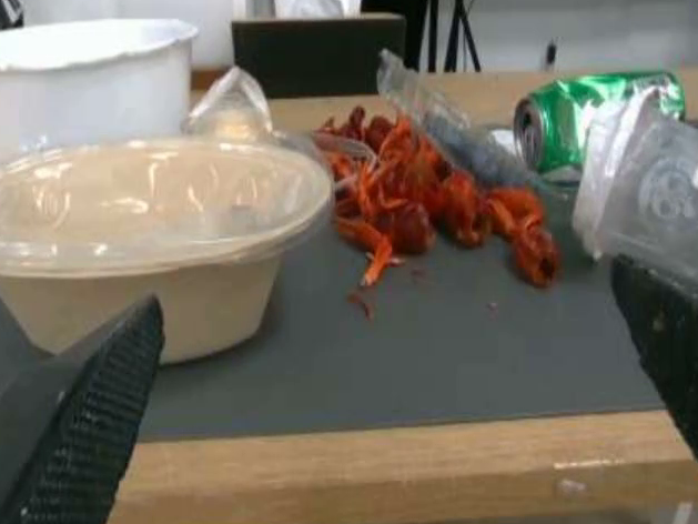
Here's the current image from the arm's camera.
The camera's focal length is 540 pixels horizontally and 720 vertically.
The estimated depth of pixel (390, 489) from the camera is 9.4 inches.
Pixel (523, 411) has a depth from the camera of 10.6 inches.
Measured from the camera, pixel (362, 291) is 13.9 inches away.
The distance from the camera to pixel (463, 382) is 11.2 inches.
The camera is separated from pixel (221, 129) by 17.2 inches.
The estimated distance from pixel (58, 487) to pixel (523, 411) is 9.1 inches.
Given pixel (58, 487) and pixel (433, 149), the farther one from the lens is pixel (433, 149).
